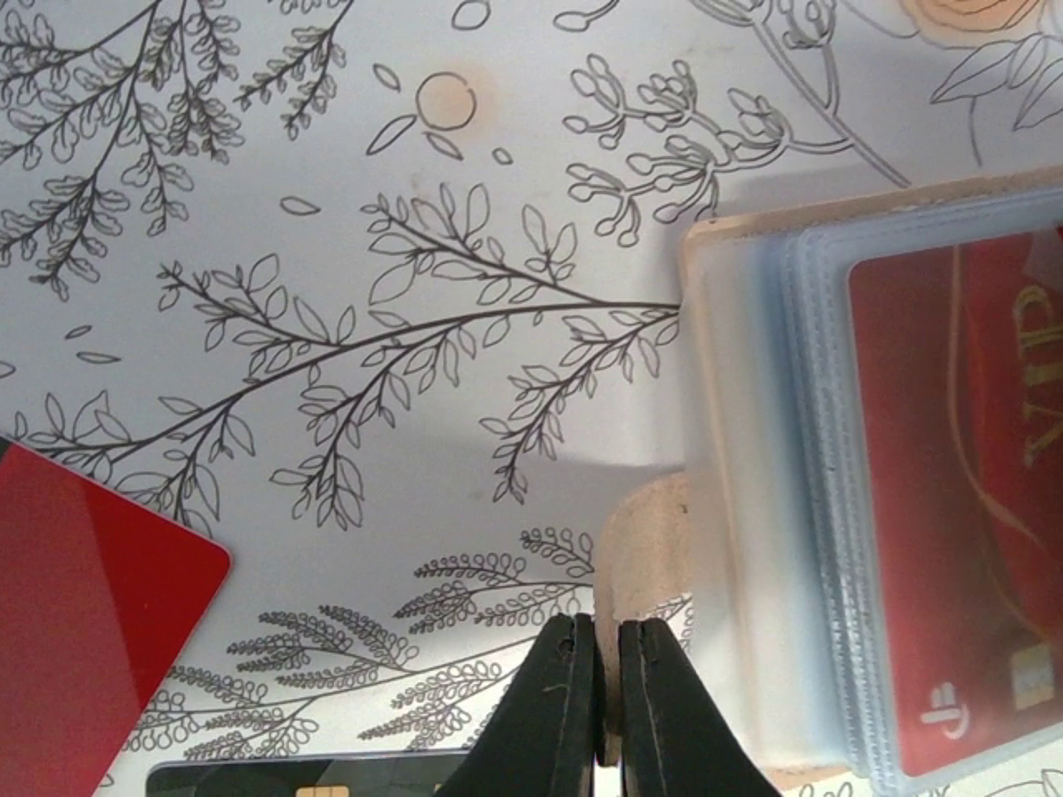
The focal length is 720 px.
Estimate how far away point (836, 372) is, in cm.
10.2
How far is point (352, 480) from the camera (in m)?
0.12
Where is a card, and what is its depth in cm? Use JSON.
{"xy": [990, 319], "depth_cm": 10.6}
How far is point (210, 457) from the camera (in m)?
0.11
